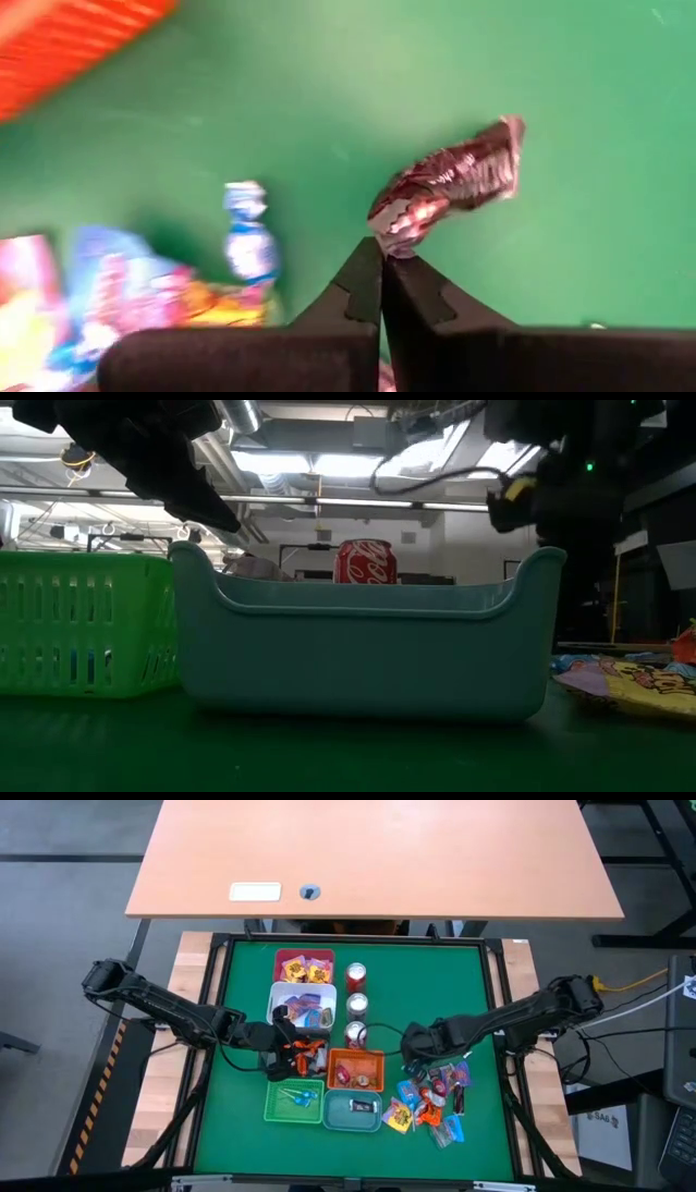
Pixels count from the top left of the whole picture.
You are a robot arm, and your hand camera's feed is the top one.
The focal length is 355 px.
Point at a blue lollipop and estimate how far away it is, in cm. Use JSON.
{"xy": [248, 245], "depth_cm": 13.9}
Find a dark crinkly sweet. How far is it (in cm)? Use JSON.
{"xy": [451, 184], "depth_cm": 11.0}
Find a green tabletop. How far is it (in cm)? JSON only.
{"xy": [566, 99], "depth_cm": 14.7}
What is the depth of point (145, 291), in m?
0.141
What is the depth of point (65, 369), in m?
0.147
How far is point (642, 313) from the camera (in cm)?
16.0
